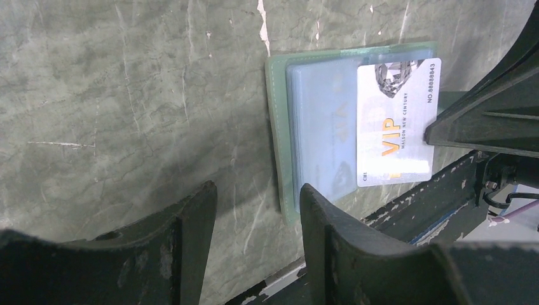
**With respect to the gripper, is the card holder at (279, 136) located on the left or on the right?
[1] left
[2] right**
[2] right

**What depth does the camera see the card holder at (279, 136) at? Roughly is fine.**
6 inches

